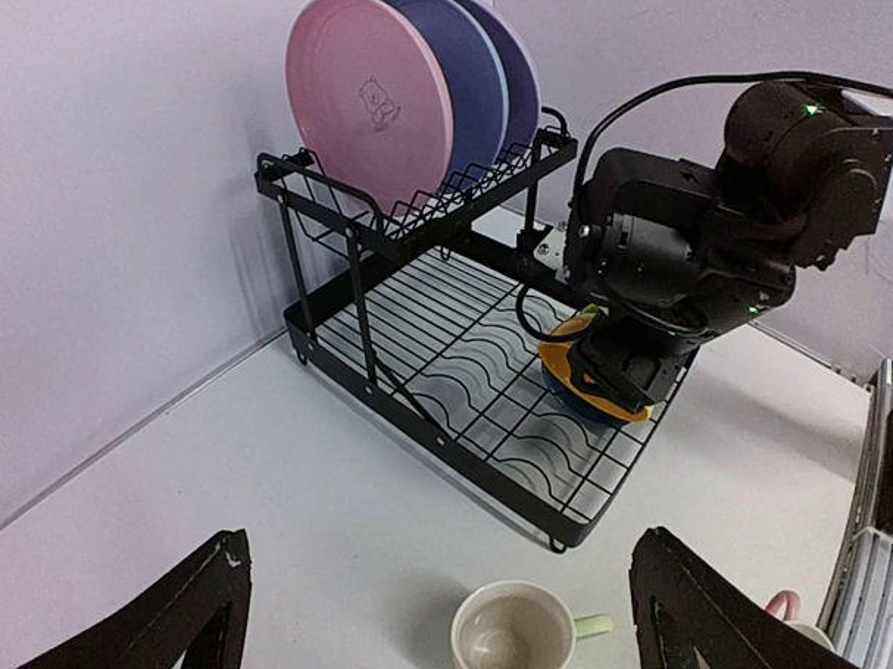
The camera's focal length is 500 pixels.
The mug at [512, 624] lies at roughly 34.2cm from the camera.
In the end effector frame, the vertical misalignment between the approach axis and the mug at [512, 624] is 28.6cm down.
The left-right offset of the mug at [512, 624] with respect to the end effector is 5.5cm right.
